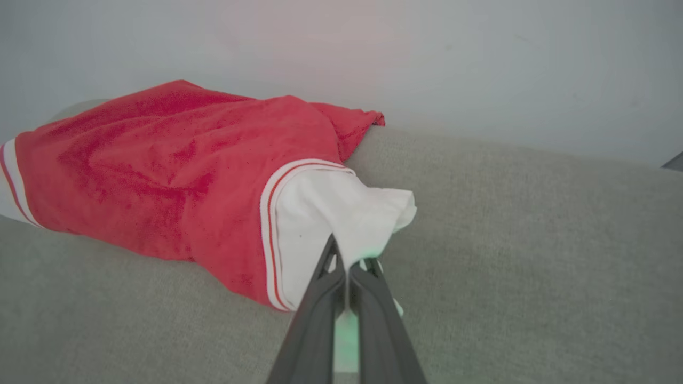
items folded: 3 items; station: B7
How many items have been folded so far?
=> So far, 3 items have been folded.
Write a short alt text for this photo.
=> A gripper reaches toward a red and white piece of fabric lying on a grey surface.
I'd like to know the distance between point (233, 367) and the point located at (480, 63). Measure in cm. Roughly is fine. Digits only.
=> 41
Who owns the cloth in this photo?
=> Can't tell from the photo.
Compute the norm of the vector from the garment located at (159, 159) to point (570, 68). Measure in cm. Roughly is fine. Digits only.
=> 48
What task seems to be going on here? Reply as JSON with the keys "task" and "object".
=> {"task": "grasping or handling cloth", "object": "red and white fabric item"}
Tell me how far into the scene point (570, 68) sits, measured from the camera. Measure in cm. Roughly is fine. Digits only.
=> 31
